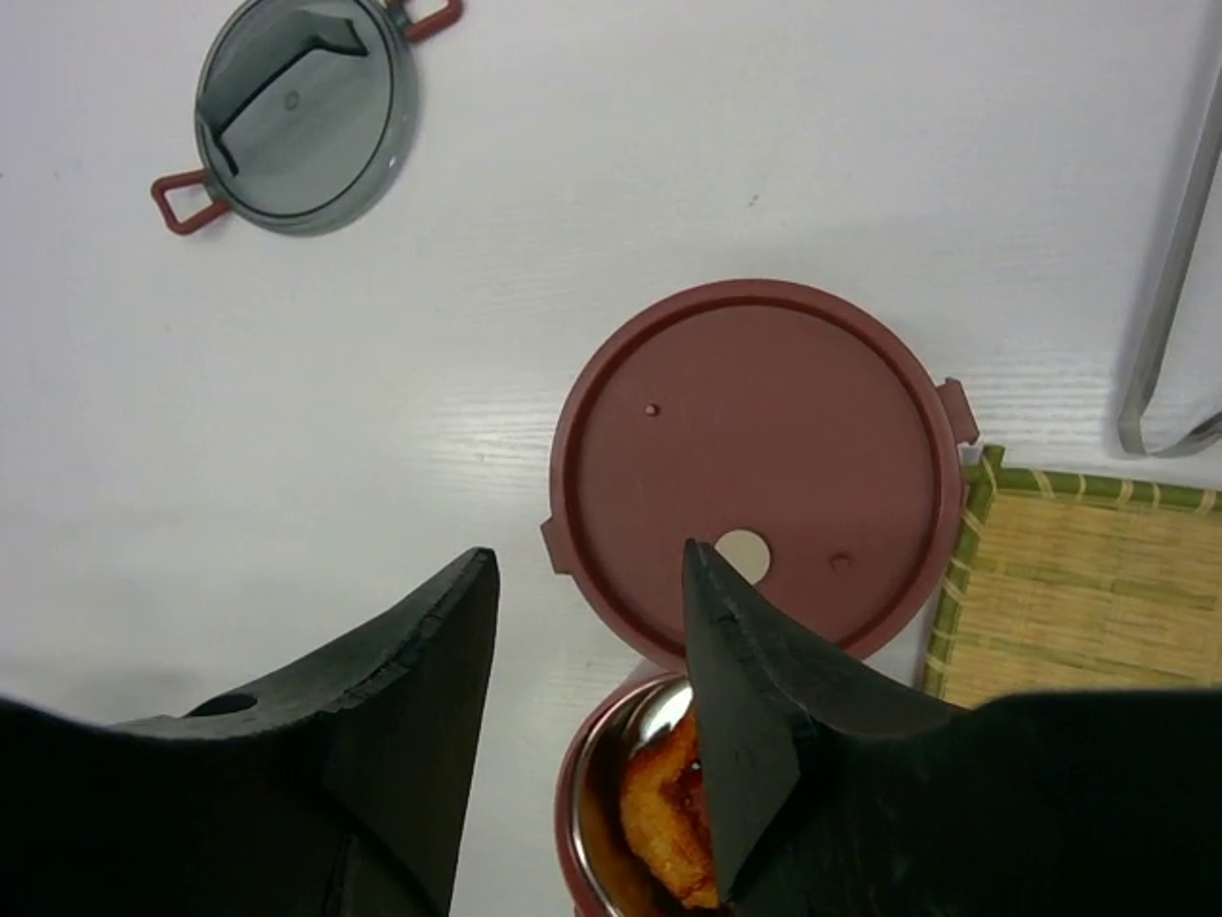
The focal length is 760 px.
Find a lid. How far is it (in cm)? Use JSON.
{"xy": [753, 419], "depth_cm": 27.4}
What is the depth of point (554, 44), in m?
0.391
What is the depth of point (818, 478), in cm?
26.8
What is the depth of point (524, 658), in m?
0.400
